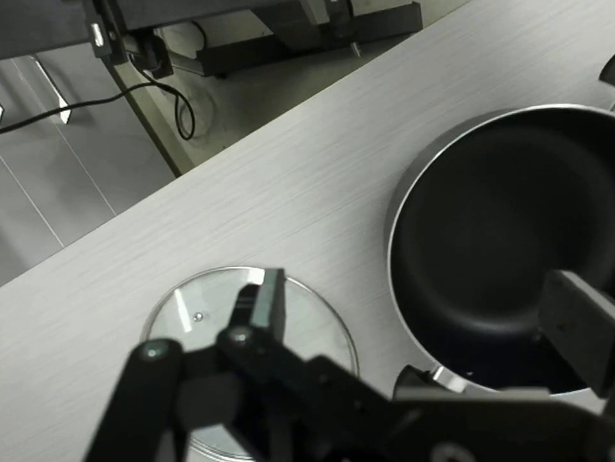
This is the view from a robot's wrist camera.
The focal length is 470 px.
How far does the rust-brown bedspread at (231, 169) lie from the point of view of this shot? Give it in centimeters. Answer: not in frame
Please tell me the depth of the lid at (314, 314) as seen from the camera. Give it in centimeters. Answer: approx. 52.2 cm
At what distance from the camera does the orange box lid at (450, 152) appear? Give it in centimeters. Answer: not in the image
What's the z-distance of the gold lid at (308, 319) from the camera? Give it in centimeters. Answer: not in frame
